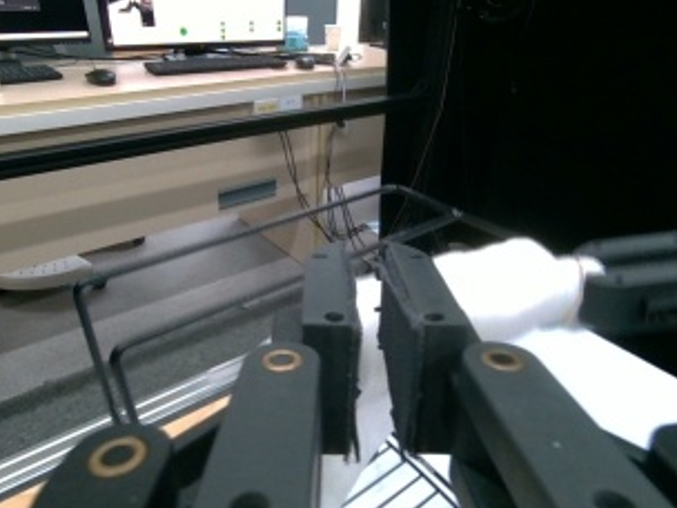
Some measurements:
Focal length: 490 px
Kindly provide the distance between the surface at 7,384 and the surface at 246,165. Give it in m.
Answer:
0.927 metres
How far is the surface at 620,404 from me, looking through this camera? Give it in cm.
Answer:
51.5 centimetres
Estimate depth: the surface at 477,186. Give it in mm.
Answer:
1620 millimetres
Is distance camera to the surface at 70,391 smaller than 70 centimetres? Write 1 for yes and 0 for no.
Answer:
0
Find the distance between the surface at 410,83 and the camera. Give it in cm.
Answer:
139.5 centimetres
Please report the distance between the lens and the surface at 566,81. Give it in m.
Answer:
1.292 metres
